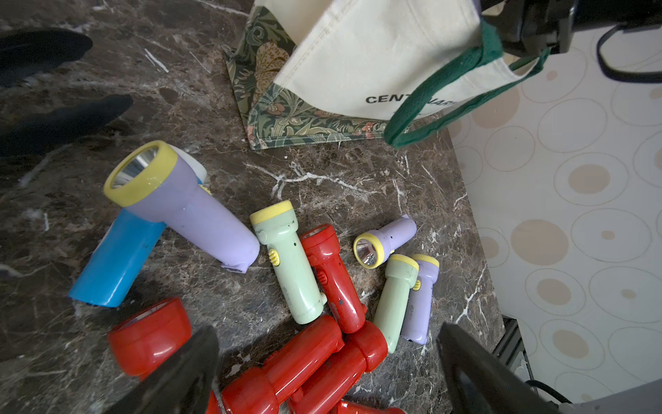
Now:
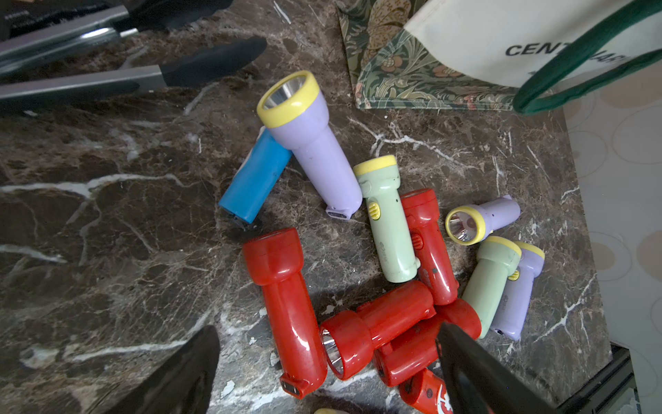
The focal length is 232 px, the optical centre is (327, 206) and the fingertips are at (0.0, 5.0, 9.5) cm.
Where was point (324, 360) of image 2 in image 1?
out of view
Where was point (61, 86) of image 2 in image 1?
out of view
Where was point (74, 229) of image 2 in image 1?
out of view
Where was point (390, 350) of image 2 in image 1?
[301, 395]
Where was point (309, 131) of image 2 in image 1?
[172, 202]
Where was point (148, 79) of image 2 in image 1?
out of view
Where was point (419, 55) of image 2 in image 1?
[297, 102]
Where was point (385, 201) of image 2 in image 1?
[283, 246]
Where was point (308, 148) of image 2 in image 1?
[176, 218]
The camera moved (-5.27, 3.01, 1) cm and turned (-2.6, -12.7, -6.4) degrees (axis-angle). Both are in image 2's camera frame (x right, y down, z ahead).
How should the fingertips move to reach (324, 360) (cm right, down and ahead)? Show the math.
Same point in image 1: out of view, so can't triangulate
Depth by eye ≈ 18.9 cm
Right of the camera ≈ -0.3 cm
Down from the camera ≈ 11.7 cm
From the fingertips = (right, down, depth) − fingertips = (-0.3, 11.7, 18.9) − (0.0, 5.0, 9.5) = (-0.3, 6.7, 9.4) cm
Between the fingers? no
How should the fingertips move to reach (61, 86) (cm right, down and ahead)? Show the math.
Same point in image 1: out of view, so can't triangulate
Depth by eye ≈ 15.0 cm
Right of the camera ≈ -17.3 cm
Down from the camera ≈ -7.4 cm
From the fingertips = (right, down, depth) − fingertips = (-17.3, -7.4, 15.0) − (0.0, 5.0, 9.5) = (-17.3, -12.4, 5.5) cm
Between the fingers? no
